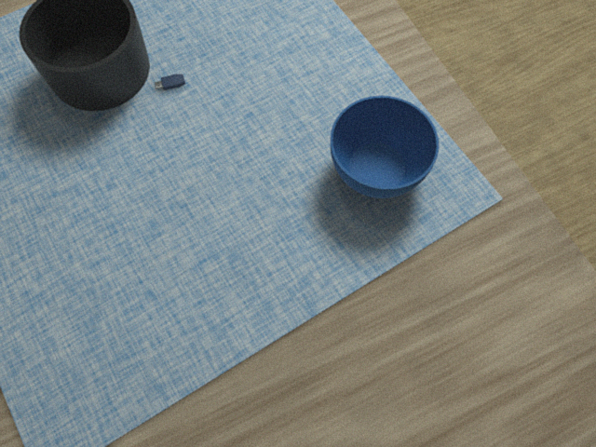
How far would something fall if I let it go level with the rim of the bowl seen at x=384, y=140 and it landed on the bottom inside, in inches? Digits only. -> 1.8
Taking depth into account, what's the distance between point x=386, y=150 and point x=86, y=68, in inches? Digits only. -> 10.7
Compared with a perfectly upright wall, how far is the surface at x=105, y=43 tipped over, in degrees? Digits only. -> 90
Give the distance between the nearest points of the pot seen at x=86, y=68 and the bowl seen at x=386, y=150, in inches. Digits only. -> 7.6
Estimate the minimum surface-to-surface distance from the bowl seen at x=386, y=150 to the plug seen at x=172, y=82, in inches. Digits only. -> 6.4
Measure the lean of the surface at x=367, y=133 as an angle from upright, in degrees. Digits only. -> 37
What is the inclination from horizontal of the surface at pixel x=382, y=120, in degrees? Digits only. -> 66
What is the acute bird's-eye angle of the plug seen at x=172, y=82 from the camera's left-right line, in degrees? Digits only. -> 17
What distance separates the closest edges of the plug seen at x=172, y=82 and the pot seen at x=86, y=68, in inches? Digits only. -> 0.4
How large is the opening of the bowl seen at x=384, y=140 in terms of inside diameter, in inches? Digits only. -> 3.4
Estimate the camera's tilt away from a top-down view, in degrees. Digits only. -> 23
